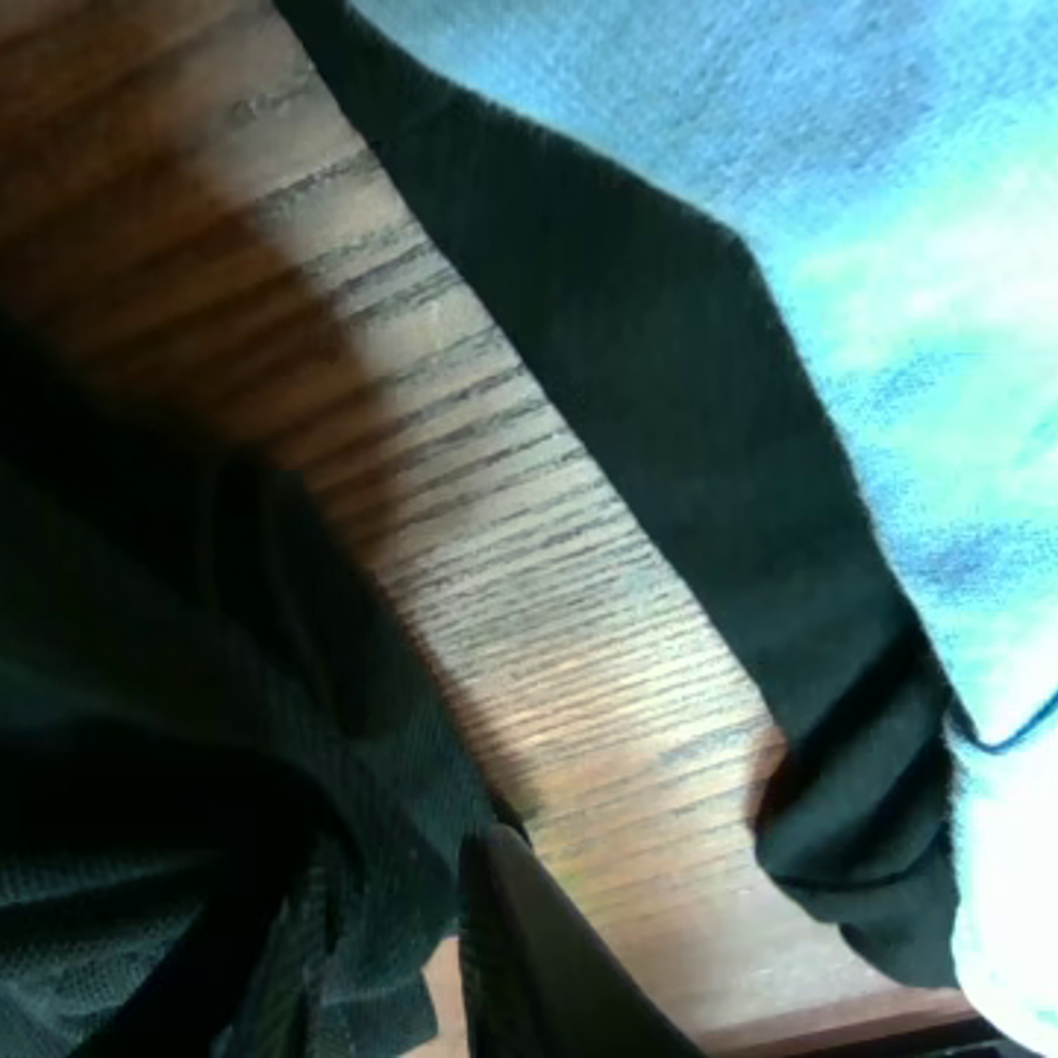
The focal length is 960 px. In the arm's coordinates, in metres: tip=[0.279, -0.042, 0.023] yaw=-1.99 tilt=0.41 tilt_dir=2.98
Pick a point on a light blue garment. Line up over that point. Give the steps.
Light blue garment: at (1021, 180)
Spot straight below the gripper: (367, 682)
Error right in the picture ≈ 0.042 m
Error up in the picture ≈ 0.065 m
Picture right, in the arm's axes = (cos(yaw), sin(yaw)) = (cos(-1.99), sin(-1.99)) = (-0.407, -0.913)
Picture up, in the arm's axes = (-sin(yaw), cos(yaw)) = (0.913, -0.407)
Move = error right × picture right + error up × picture up = 0.042 × (-0.407, -0.913) + 0.065 × (0.913, -0.407) = (0.042, -0.065) m
New position = tip + move = (0.279, -0.042) + (0.042, -0.065) = (0.321, -0.107) m
Length of the move = √(0.042² + (-0.065)²) = 0.077 m
Lined up before the move (within 0.02 m)? 0.077 ≥ 0.02, so no
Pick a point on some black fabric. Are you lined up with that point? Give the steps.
Black fabric: at (615, 283)
Spot straight below the gripper: (367, 682)
Error right in the picture ≈ 0.022 m
Error up in the picture ≈ 0.048 m
Picture right, in the arm's axes = (cos(yaw), sin(yaw)) = (cos(-1.99), sin(-1.99)) = (-0.407, -0.913)
Picture up, in the arm's axes = (-sin(yaw), cos(yaw)) = (0.913, -0.407)
Move = error right × picture right + error up × picture up = 0.022 × (-0.407, -0.913) + 0.048 × (0.913, -0.407) = (0.035, -0.040) m
New position = tip + move = (0.279, -0.042) + (0.035, -0.040) = (0.314, -0.082) m
Length of the move = √(0.035² + (-0.040)²) = 0.053 m
Lined up (within 0.02 m)? 0.053 ≥ 0.02, so no
